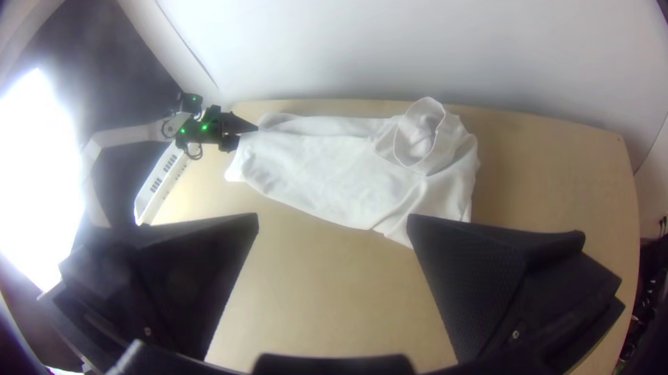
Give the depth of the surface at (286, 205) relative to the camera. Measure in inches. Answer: approximately 17.7 in
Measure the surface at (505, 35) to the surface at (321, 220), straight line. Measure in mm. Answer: approximately 524 mm
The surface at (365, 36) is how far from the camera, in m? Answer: approximately 0.535 m
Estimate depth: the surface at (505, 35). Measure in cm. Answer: approximately 35.0 cm
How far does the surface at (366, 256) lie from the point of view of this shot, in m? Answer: approximately 0.332 m
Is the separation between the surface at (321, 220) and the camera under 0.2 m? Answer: nope
